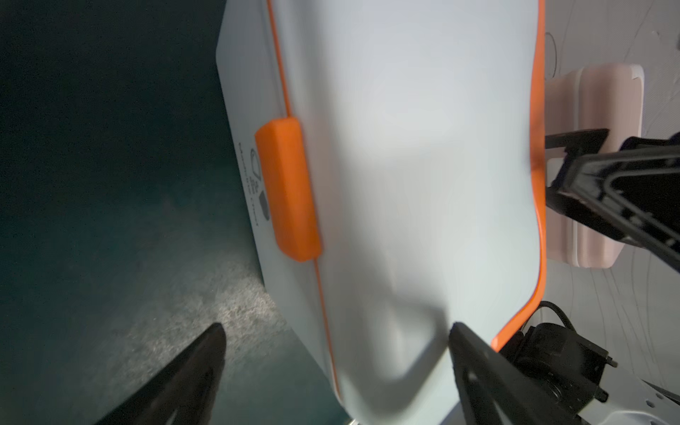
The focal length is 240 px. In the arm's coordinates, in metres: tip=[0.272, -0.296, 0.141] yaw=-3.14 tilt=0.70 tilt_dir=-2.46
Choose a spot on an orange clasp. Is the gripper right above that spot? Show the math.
Orange clasp: pixel (290, 190)
Going straight down, the gripper lands at: (336, 341)
Offset right in the image ≈ -0.020 m
Offset up in the image ≈ 0.056 m
Image right, in the arm's axes = (cos(yaw), sin(yaw)) = (cos(-3.14), sin(-3.14)) = (-1.000, -0.002)
Image up, in the arm's axes = (-sin(yaw), cos(yaw)) = (0.002, -1.000)
Move = offset right × image right + offset up × image up = -0.020 × (-1.000, -0.002) + 0.056 × (0.002, -1.000) = (0.020, -0.056) m
New position = tip + move = (0.272, -0.296) + (0.020, -0.056) = (0.292, -0.352) m
Distance to move = √(0.020² + (-0.056)²) = 0.059 m
Lined up (within 0.02 m)? 0.059 ≥ 0.02, so no
